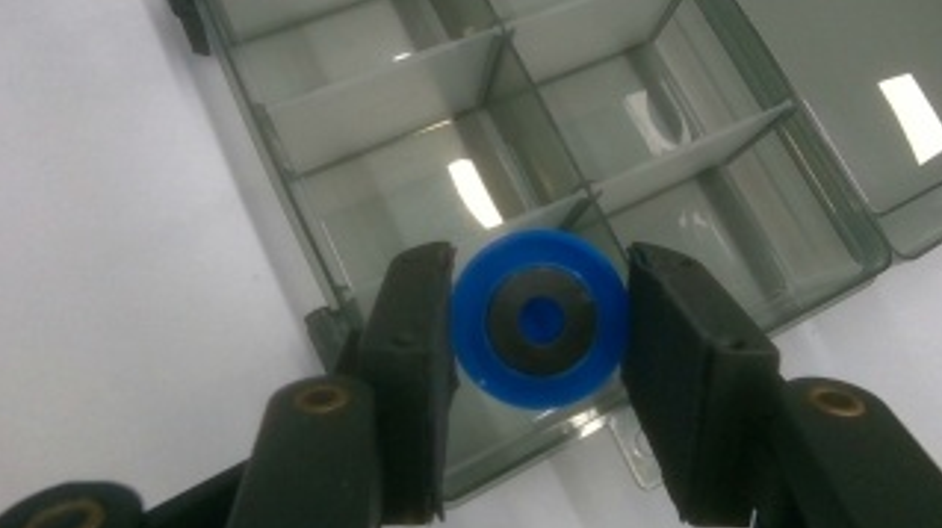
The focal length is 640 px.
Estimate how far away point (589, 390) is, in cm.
8.8
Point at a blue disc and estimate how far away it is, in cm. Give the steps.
Location: (535, 249)
Edges: (540, 231), (540, 408)
Span in pixels = 408 − 231 = 177 px
Physical span ≈ 2.4 cm
Distance = focal length × physical span / span in pixels = 640 × 2.4 / 177 = 8.7 cm
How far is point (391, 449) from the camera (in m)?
0.07
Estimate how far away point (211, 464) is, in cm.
16.6
